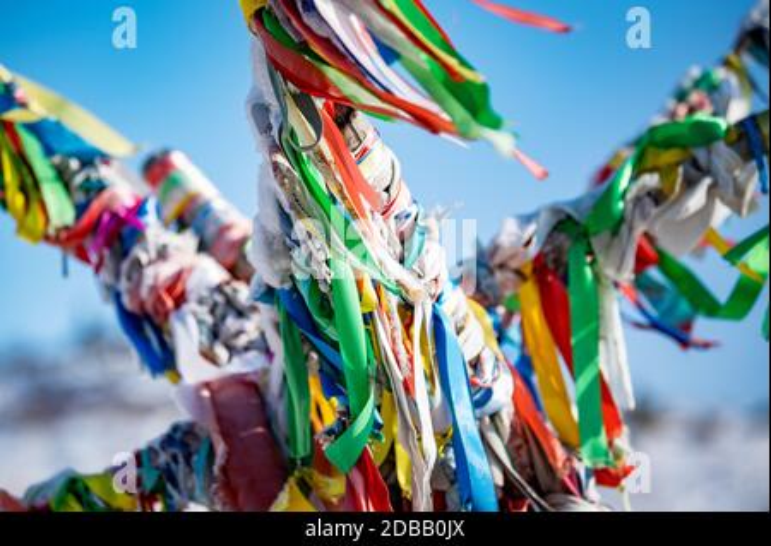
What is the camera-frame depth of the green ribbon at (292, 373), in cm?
167.6
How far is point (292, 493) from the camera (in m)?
1.760
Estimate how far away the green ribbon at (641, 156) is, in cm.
186.1
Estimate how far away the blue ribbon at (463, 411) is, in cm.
153.7
